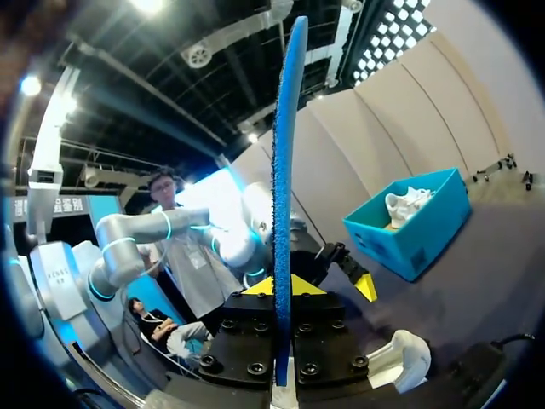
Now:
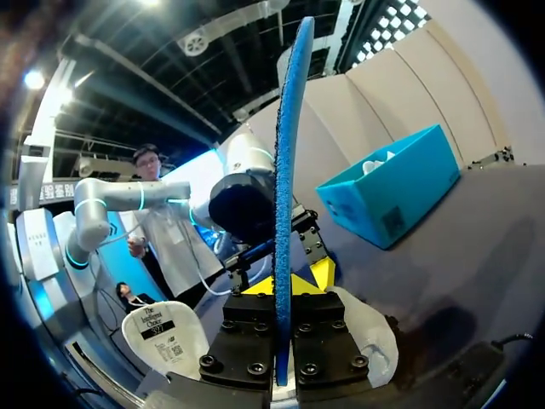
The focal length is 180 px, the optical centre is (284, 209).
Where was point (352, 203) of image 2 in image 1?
[385, 244]
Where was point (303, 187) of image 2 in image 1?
[315, 203]
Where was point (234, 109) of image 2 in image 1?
[239, 121]
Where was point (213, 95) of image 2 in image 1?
[217, 107]
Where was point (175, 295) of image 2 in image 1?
[197, 317]
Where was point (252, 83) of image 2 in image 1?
[256, 95]
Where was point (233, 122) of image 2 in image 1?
[238, 134]
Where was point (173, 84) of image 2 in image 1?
[177, 96]
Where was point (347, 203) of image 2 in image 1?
[380, 243]
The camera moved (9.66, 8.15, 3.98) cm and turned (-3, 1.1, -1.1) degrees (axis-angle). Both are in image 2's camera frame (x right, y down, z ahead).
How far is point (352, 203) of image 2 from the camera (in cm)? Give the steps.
In image 1: (385, 244)
Lens distortion: too large to triangulate
Estimated depth: about 33.5 cm
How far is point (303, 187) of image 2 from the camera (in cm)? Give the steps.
In image 1: (315, 203)
Lens distortion: small
With the camera's turn undone = (315, 203) rotated by (3, -1.1, 1.1) degrees = (312, 194)
Parallax in x = 312 - 303 = 9 px, too small to triangulate
Estimated depth: about 183.9 cm
